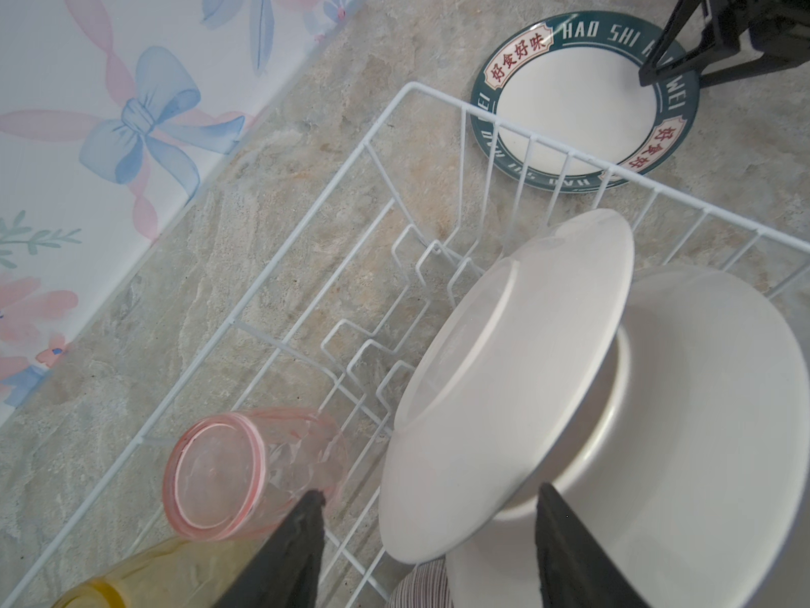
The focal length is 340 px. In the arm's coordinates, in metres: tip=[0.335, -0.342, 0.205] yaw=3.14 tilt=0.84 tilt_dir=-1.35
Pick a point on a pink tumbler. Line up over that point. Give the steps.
Pink tumbler: pixel (249, 459)
Where the gripper would land: (443, 492)
Gap right in the image ≈ -0.116 m
Gap up in the image ≈ 0.010 m
Image right, in the arm's axes = (cos(yaw), sin(yaw)) = (cos(3.14), sin(3.14)) = (-1.000, 0.002)
Image up, in the arm's axes = (-sin(yaw), cos(yaw)) = (-0.002, -1.000)
Move = gap right × image right + gap up × image up = -0.116 × (-1.000, 0.002) + 0.010 × (-0.002, -1.000) = (0.116, -0.010) m
New position = tip + move = (0.335, -0.342) + (0.116, -0.010) = (0.451, -0.352) m
Distance to move = √(0.116² + (-0.010)²) = 0.116 m
Lined up already (within 0.02 m)? 0.116 ≥ 0.02, so no
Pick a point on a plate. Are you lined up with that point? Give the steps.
Plate: pixel (557, 81)
Where the gripper would land: (443, 492)
Gap right in the image ≈ 0.103 m
Gap up in the image ≈ 0.337 m
Image right, in the arm's axes = (cos(yaw), sin(yaw)) = (cos(3.14), sin(3.14)) = (-1.000, 0.002)
Image up, in the arm's axes = (-sin(yaw), cos(yaw)) = (-0.002, -1.000)
Move = gap right × image right + gap up × image up = 0.103 × (-1.000, 0.002) + 0.337 × (-0.002, -1.000) = (-0.104, -0.337) m
New position = tip + move = (0.335, -0.342) + (-0.104, -0.337) = (0.231, -0.679) m
Distance to move = √((-0.104)² + (-0.337)²) = 0.353 m
Lined up (within 0.02 m)? 0.353 ≥ 0.02, so no
